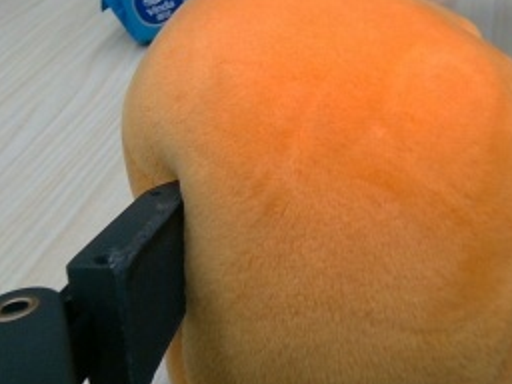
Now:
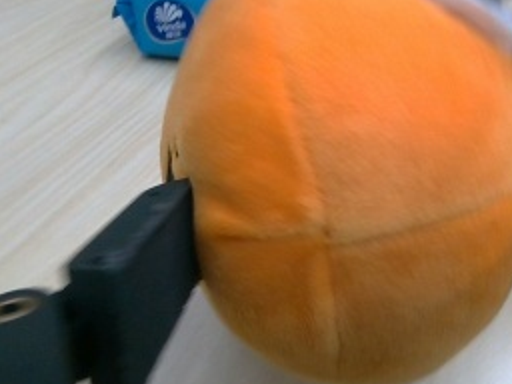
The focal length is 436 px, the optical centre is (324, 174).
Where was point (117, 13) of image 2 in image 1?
[105, 5]
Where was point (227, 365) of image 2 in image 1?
hidden
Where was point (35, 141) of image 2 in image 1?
[55, 138]
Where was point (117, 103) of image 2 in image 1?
[124, 90]
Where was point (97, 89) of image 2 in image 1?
[102, 81]
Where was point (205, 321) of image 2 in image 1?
hidden
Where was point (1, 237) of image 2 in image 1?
[45, 226]
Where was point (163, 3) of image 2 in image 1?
out of view
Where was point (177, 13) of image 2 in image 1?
out of view
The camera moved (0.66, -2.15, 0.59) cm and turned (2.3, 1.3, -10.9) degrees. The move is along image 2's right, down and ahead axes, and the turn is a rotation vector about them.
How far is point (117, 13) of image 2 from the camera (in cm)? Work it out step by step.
In image 1: (105, 5)
Lens distortion: small
Without the rotation = (105, 5) rotated by (-2.3, -1.3, 10.9) degrees = (131, -16)
Disparity in y = -16 - 13 = -29 px
Pixels from centre = -16 - 174 = -190 px
Depth = (focal length * move down - pixels from centre * move ahead) / disparity = (436 * (-2.15) - (-190) * 0.59) / (-29) = (-937.4 - (-112.1)) / (-29) = -825.3 / (-29) = 28.5 cm
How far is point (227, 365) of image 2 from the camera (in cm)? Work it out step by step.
In image 1: hidden, so can't triangulate
Depth: about 16.1 cm
